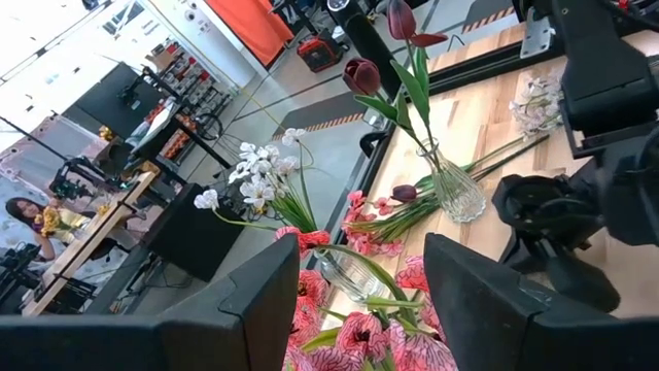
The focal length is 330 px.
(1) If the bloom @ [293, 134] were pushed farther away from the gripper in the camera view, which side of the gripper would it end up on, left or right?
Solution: Left
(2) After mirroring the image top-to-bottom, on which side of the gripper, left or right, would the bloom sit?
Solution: Left
